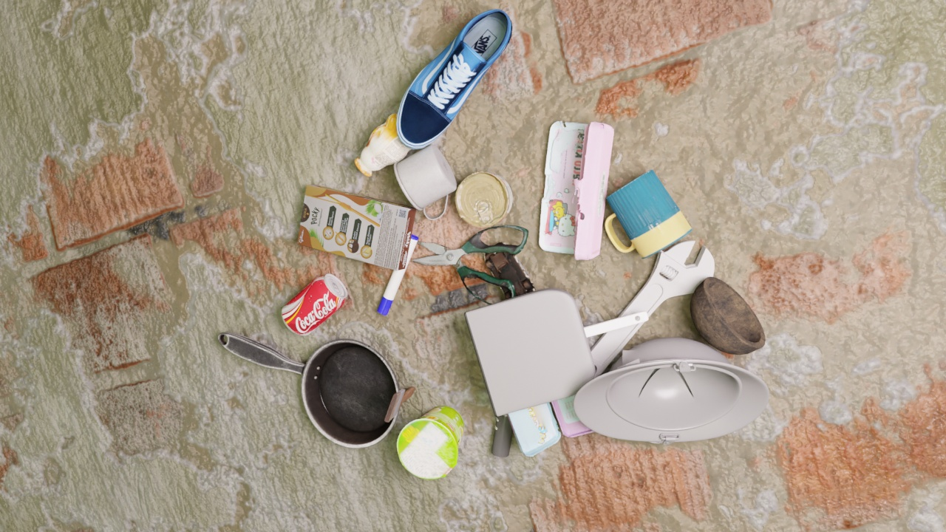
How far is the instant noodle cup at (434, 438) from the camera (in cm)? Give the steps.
Endpoints: (436, 406), (435, 479)
Actual size ≈ 11.8 cm
Apparent size = √((436 − 435)² + (479 − 406)²) = 73 px
Focal length ≈ 680 px
Depth = focal length × actual size / apparent size = 680 × 11.8 / 73 = 109.9 cm
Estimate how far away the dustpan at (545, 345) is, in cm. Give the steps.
Endpoints: (480, 365), (647, 316)
Actual size ≈ 25.8 cm
Apparent size = √((647 − 480)² + (365 − 316)²) = 174 px
Depth = focal length × actual size / apparent size = 680 × 25.8 / 174 = 100.8 cm
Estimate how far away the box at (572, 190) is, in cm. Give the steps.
Endpoints: (592, 121), (577, 260)
Actual size ≈ 20.7 cm
Apparent size = √((592 − 577)² + (260 − 121)²) = 140 px
Depth = focal length × actual size / apparent size = 680 × 20.7 / 140 = 100.5 cm
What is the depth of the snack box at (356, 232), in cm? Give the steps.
Endpoints: (301, 214), (409, 240)
Actual size ≈ 18.2 cm
Apparent size = √((409 − 301)² + (240 − 214)²) = 111 px
Depth = focal length × actual size / apparent size = 680 × 18.2 / 111 = 111.5 cm
